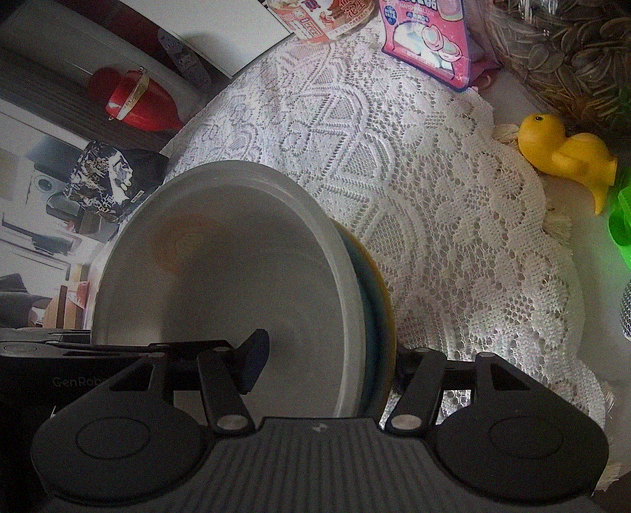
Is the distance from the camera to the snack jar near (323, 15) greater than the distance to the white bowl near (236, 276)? yep
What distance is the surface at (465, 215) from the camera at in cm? 16.7 cm
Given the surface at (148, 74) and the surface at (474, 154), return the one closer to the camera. the surface at (474, 154)
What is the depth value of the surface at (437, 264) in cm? 17.2 cm
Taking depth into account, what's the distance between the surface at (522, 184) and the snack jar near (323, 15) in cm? 30.0 cm
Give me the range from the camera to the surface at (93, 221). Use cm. 182.4 cm
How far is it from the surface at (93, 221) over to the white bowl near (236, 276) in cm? 246.2 cm
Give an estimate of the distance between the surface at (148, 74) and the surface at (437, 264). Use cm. 159.2 cm
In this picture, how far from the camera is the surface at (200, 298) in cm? 15.8 cm
